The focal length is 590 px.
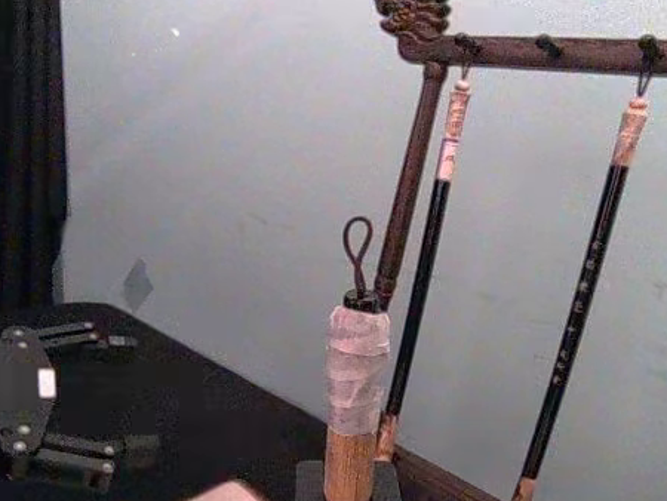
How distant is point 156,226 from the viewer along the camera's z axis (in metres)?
0.754

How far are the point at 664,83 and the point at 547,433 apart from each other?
25.5 centimetres

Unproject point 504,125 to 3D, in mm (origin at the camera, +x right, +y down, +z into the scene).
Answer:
(133, -97, 464)

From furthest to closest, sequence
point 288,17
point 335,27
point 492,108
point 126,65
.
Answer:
1. point 126,65
2. point 288,17
3. point 335,27
4. point 492,108

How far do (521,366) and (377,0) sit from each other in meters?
0.294

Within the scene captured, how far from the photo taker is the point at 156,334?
0.742m

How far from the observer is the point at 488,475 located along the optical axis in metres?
0.486

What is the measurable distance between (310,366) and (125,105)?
0.438 metres

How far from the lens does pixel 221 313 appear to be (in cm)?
68.5

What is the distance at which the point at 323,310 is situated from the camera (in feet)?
1.921

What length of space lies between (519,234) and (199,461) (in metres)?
0.323

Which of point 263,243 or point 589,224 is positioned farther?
point 263,243

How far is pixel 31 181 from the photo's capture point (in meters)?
0.864

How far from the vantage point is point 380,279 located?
1.124 ft

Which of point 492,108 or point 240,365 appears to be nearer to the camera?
point 492,108

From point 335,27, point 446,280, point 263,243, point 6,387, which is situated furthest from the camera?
point 263,243

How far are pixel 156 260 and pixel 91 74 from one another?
289mm

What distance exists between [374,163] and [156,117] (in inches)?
13.28

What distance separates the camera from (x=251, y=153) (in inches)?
25.12

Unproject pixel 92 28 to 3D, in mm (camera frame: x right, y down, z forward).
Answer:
(-332, -305, 815)

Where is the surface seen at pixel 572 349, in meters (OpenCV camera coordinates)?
(0.111, 0.046, 0.270)

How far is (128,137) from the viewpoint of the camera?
0.780 metres

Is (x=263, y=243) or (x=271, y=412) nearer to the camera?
(x=271, y=412)
